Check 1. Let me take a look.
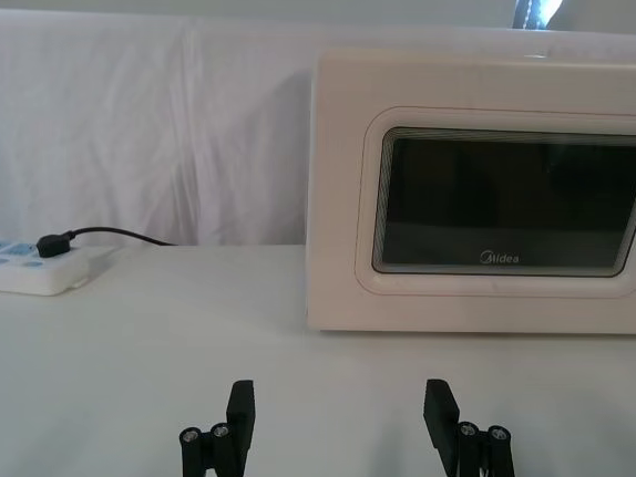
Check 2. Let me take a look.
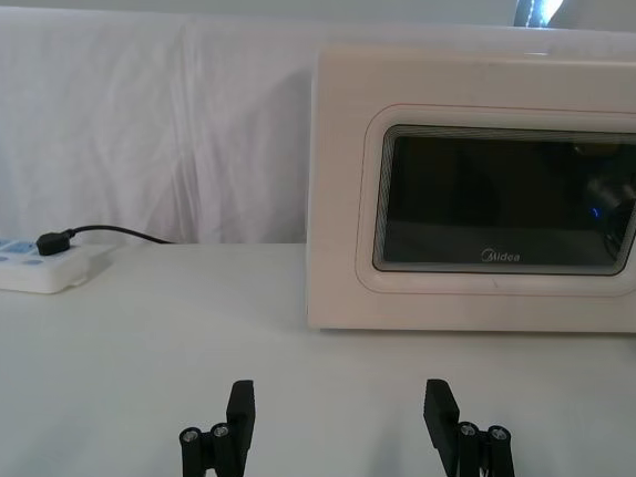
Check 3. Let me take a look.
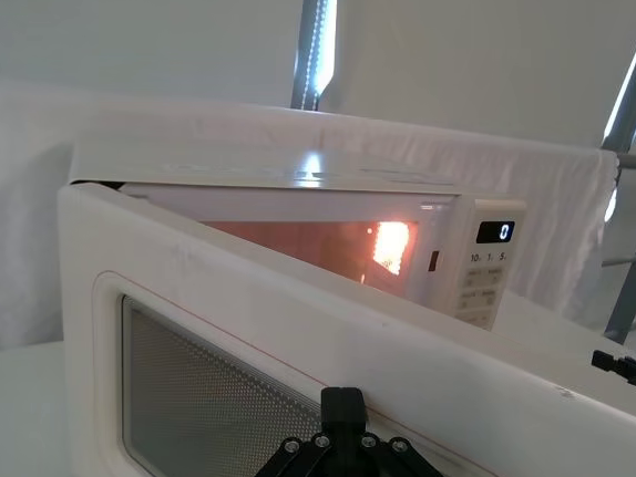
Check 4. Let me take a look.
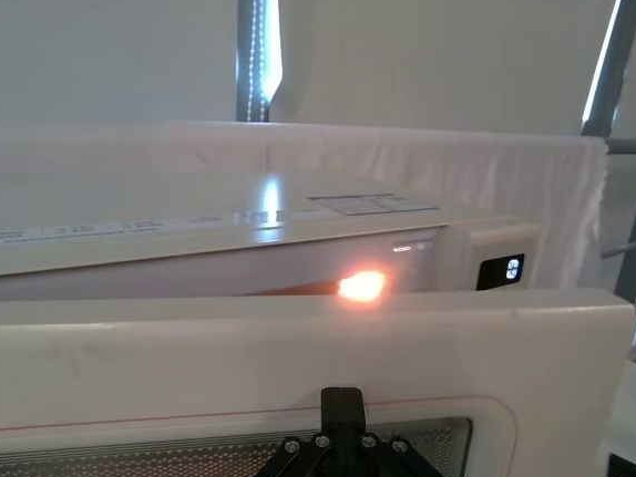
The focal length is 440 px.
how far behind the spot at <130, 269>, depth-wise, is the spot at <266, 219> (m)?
0.093m

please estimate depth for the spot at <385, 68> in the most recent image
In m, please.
0.953m

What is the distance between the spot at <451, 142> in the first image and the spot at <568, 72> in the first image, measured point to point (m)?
0.096m

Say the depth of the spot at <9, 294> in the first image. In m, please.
0.472m

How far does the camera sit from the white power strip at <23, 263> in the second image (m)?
0.472m

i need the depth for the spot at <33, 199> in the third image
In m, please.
0.534m

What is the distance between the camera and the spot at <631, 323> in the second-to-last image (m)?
1.777m

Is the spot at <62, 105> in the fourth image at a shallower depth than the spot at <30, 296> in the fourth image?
no

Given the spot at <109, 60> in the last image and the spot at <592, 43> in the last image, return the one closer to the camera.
the spot at <109, 60> in the last image

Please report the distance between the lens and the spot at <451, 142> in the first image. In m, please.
0.345m

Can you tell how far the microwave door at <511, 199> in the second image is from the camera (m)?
0.367m

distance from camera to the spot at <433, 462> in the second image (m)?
0.279m

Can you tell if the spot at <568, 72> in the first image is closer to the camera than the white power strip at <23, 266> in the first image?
yes

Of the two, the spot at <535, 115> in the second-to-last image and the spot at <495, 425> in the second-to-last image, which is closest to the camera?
the spot at <495, 425> in the second-to-last image

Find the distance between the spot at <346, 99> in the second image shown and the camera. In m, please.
0.323m

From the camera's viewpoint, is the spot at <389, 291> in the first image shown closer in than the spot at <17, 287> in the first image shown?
yes

